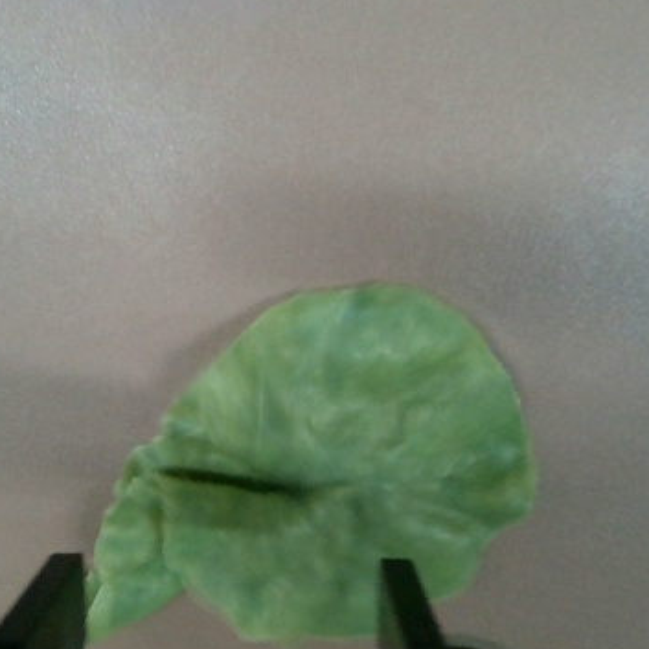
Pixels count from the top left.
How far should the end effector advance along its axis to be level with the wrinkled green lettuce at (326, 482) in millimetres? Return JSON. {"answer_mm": 50}
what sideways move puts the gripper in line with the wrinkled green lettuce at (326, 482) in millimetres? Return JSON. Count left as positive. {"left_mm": -25}
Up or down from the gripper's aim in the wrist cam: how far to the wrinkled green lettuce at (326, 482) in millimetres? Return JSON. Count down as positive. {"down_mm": -16}
